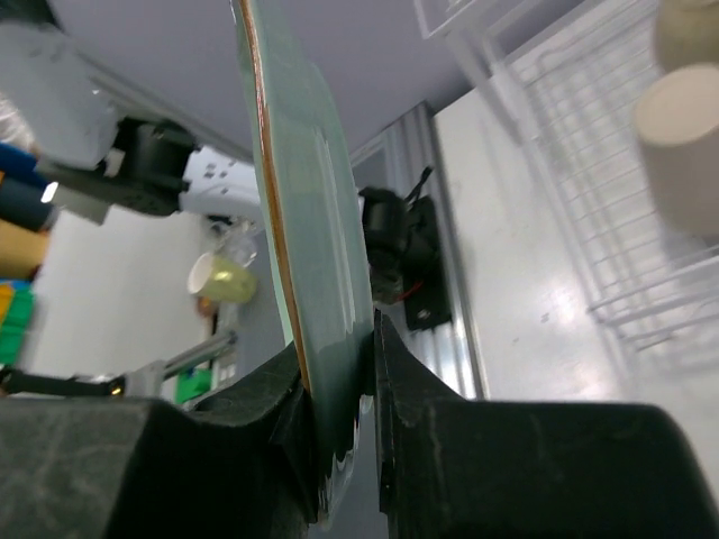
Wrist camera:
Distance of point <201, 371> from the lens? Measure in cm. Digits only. 93.6
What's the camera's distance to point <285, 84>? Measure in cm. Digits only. 9.1
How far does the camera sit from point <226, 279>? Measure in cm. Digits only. 83.1
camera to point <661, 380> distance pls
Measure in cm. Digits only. 39.3
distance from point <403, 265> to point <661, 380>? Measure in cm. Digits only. 30.1
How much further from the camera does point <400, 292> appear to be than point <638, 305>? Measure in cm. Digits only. 19.3
